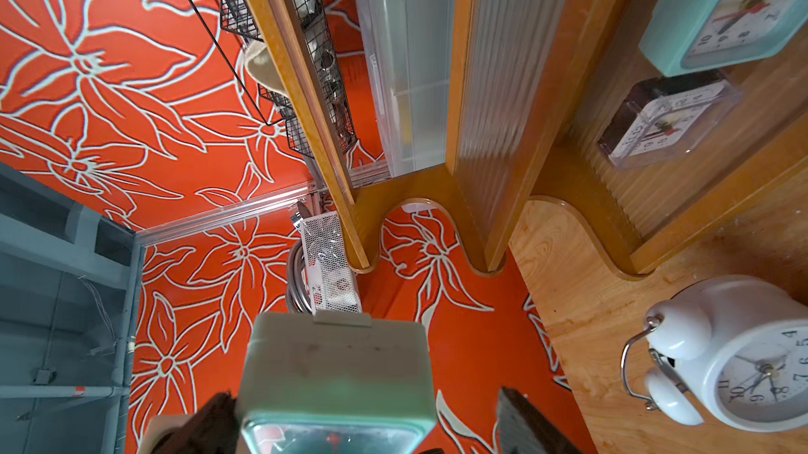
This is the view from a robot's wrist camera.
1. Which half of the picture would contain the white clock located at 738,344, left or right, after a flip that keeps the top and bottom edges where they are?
Left
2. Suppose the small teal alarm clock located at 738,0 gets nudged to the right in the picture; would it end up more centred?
No
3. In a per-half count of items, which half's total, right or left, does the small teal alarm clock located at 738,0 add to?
Right
